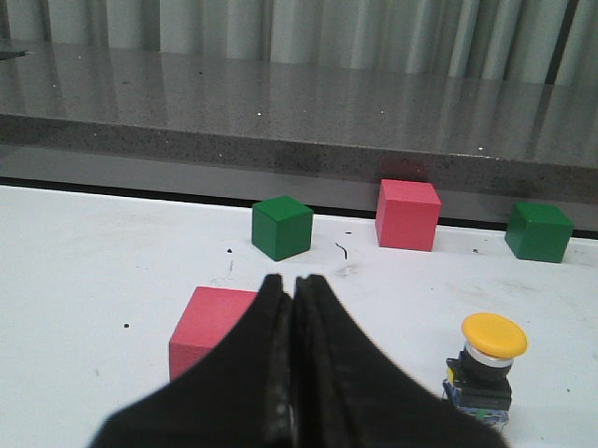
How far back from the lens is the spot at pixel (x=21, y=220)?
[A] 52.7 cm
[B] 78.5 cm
A
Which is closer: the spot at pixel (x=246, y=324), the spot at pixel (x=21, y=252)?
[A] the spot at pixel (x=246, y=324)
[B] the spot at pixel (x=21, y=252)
A
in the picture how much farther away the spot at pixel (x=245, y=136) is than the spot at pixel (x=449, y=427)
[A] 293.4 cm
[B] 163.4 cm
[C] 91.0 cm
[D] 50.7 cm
D
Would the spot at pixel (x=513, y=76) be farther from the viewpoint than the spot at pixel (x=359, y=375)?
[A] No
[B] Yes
B
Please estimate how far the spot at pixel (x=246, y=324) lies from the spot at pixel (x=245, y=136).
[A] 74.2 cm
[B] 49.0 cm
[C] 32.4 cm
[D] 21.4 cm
B
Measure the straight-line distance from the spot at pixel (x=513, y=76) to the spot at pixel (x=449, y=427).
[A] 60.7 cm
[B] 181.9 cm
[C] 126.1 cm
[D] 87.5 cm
C
